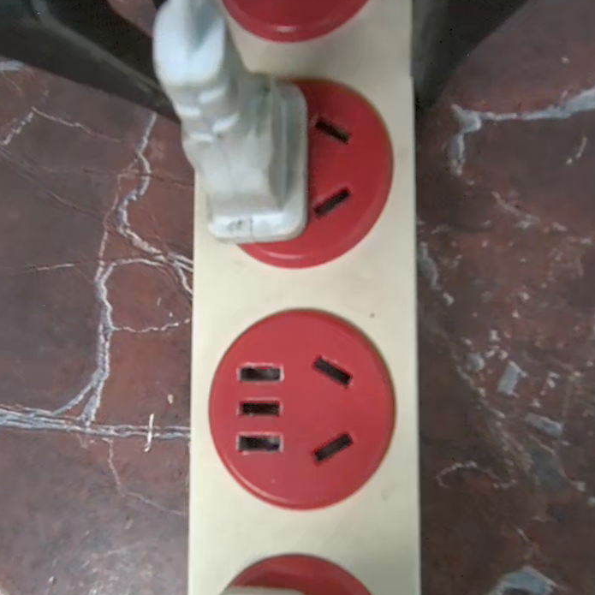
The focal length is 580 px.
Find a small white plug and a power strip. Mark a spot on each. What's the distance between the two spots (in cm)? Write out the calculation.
Small white plug: pixel (240, 110), depth ≈ 9.3 cm
Power strip: pixel (365, 531), depth ≈ 10.8 cm
Difference across the image ≈ 7.1 cm
Depth difference = 10.8 - 9.3 = 1.5 cm
Straight-line distance = √(difference across the image² + depth difference²) = √(7.1² + 1.5²) = 7.3 cm
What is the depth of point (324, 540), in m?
0.109
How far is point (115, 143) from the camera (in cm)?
16.2
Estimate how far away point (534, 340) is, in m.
0.134
